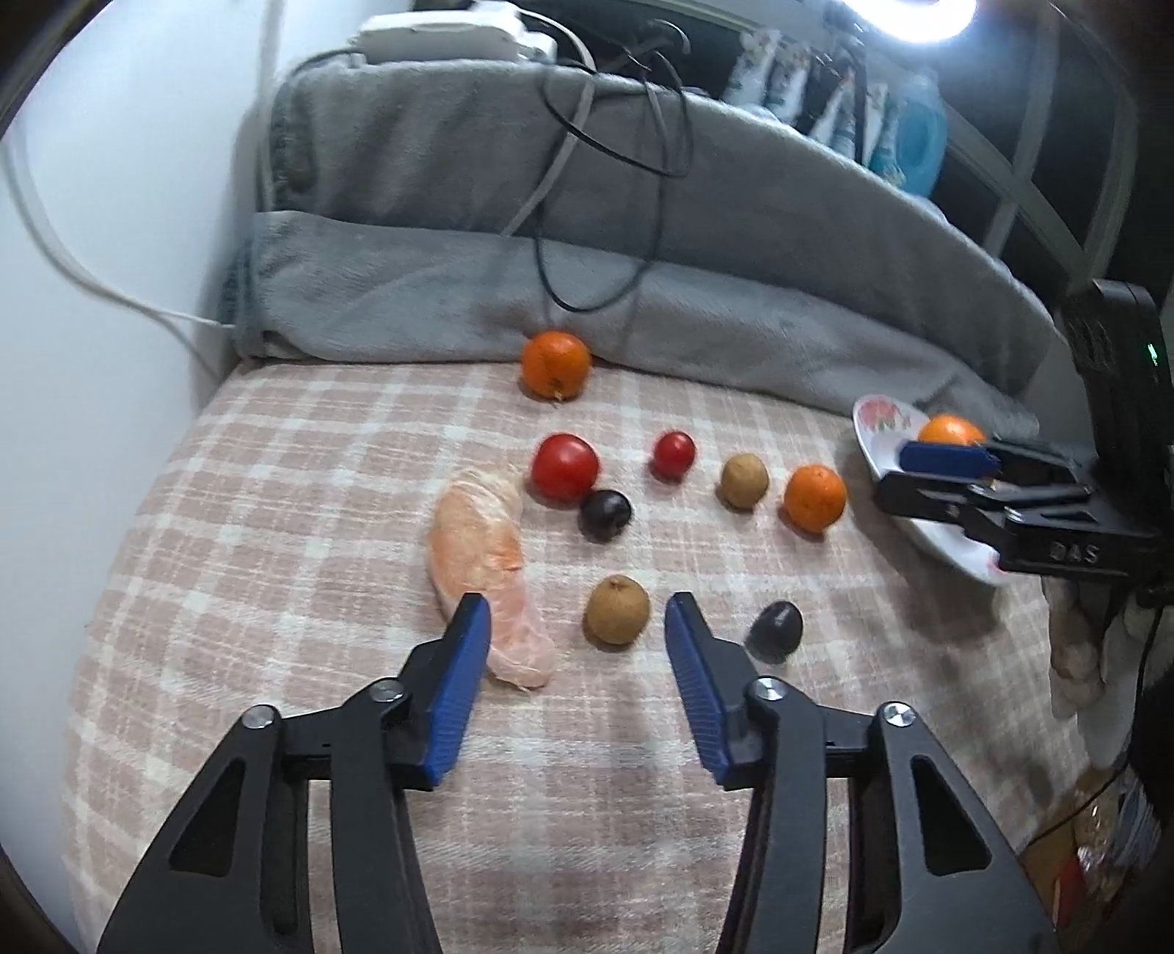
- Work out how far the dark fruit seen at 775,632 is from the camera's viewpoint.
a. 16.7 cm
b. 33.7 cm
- a
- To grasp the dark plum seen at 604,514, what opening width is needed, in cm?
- 2.3 cm
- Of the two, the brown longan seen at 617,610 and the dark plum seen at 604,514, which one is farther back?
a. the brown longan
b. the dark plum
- b
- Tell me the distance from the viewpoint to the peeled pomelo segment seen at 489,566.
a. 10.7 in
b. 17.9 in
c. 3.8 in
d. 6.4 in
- d
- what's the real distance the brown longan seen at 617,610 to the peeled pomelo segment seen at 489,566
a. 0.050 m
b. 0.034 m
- a
